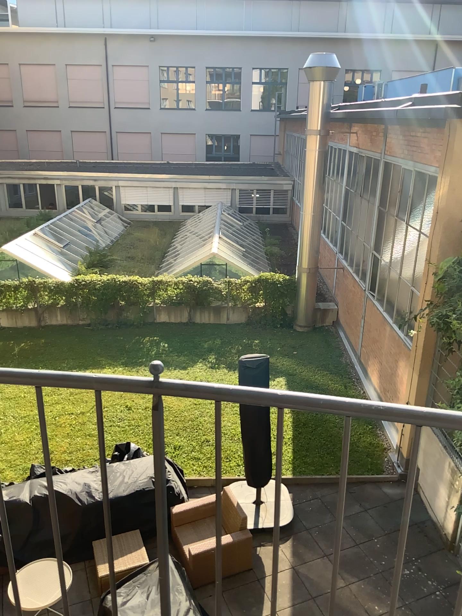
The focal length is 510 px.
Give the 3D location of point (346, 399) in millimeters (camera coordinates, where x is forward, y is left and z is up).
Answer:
(955, -214, -174)

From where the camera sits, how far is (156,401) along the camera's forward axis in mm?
1036

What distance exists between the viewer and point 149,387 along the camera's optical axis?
102 cm

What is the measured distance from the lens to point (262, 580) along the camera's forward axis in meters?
1.13

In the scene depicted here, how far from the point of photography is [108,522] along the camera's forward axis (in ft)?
3.78

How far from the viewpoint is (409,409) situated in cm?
93

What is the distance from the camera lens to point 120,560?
1176mm

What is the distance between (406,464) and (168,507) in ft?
1.71

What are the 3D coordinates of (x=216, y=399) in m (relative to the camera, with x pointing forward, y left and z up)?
(1.04, 0.03, -0.19)

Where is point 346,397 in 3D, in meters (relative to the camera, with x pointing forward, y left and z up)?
(1.61, -0.36, -0.28)

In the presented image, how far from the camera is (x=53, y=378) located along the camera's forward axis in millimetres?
1045

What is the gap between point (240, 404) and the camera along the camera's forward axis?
101 cm

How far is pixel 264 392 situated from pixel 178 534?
0.42 metres

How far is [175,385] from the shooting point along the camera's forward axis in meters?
1.02
